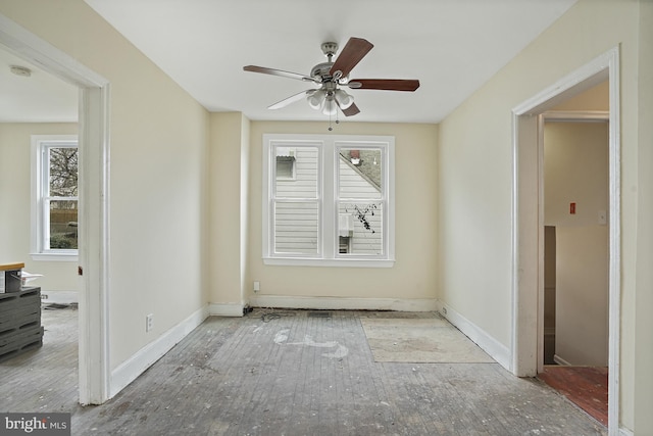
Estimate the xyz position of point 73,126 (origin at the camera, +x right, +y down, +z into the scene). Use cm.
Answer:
(-369, -134, 531)

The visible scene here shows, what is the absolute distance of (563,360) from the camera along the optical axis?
4062 millimetres

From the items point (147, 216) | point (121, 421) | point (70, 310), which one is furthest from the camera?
point (70, 310)

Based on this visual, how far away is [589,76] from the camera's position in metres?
2.13

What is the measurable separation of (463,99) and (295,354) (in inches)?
125

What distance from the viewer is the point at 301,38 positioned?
2643 millimetres

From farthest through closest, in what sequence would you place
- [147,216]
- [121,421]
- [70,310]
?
[70,310]
[147,216]
[121,421]

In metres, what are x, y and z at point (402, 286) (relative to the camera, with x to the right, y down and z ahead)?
(1.05, 0.94, 5.00)

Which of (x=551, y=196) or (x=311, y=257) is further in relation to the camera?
(x=311, y=257)

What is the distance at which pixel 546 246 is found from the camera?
4480 mm

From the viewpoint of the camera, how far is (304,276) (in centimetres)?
501

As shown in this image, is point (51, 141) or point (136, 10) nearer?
point (136, 10)

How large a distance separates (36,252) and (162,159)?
3.46 metres

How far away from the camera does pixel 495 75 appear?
3273 millimetres

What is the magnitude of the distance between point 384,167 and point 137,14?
3454 mm

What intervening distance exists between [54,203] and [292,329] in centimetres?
408

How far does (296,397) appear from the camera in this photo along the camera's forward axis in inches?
101

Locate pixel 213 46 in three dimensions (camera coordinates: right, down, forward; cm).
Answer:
(-86, -131, 278)

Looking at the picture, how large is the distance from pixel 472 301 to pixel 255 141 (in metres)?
3.38

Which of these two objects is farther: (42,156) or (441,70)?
(42,156)

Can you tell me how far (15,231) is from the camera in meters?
5.21

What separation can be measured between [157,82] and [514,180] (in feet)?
10.2

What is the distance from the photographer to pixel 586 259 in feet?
12.5
